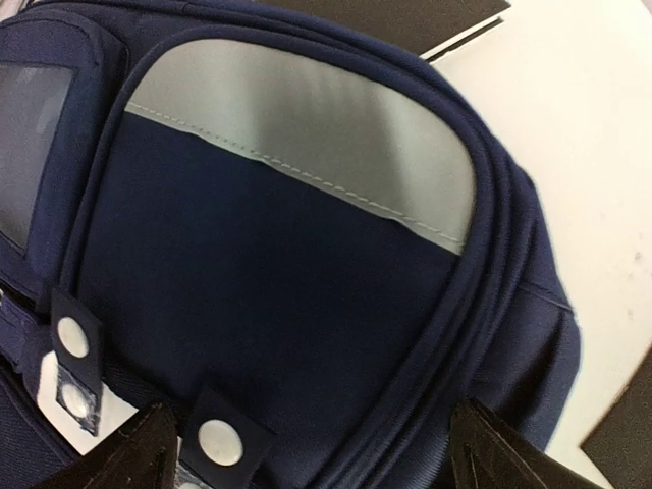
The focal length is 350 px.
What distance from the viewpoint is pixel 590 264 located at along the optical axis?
12.2 centimetres

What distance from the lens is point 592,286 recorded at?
0.122 m
